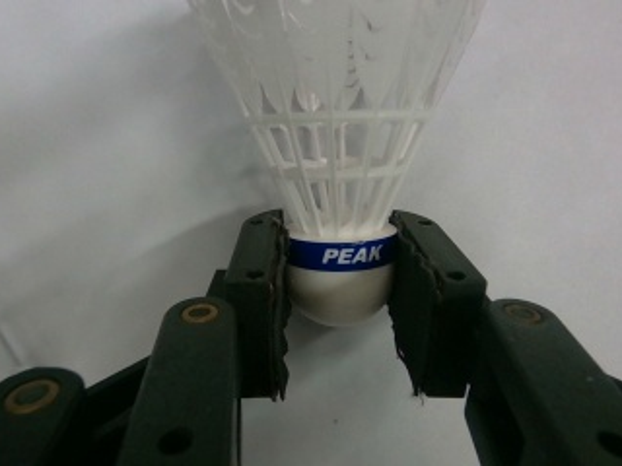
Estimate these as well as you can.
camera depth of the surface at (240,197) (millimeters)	109
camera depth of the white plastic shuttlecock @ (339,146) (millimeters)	69
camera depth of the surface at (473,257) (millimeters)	115
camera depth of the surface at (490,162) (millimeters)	116
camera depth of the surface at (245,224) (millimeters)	89
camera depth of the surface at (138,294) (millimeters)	107
